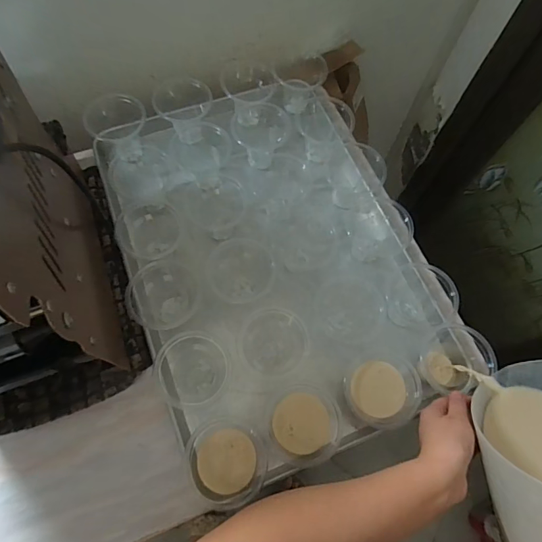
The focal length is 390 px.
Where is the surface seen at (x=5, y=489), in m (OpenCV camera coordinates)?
(-0.335, 0.276, 0.488)

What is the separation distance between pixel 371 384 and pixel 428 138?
0.852m

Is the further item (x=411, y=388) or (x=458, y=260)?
(x=458, y=260)

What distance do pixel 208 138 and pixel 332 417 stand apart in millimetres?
508

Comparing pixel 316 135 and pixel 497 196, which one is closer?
pixel 316 135

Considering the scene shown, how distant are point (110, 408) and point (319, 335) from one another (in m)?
0.306

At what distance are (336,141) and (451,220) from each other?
646mm

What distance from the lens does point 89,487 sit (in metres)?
0.488

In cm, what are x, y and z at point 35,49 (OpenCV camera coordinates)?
(-34.1, -32.0, 55.8)

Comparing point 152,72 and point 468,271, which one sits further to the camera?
point 468,271

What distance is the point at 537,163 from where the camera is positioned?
2.837 ft

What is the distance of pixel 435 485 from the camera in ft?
1.151

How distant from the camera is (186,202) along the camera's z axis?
0.631m

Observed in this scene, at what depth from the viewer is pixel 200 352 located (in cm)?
54.3

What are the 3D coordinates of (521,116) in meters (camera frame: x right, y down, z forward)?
(0.559, -0.346, 0.862)

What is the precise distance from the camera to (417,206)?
121.4 centimetres

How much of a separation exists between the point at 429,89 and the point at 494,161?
0.253 m

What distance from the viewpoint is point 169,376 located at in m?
0.531

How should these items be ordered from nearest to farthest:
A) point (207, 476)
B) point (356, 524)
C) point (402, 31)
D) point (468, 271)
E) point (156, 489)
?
point (356, 524)
point (207, 476)
point (156, 489)
point (402, 31)
point (468, 271)

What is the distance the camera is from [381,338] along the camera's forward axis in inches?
22.17

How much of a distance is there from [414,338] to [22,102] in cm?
58.3

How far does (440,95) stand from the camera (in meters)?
0.990

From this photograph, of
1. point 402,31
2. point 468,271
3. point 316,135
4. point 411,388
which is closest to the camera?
point 411,388
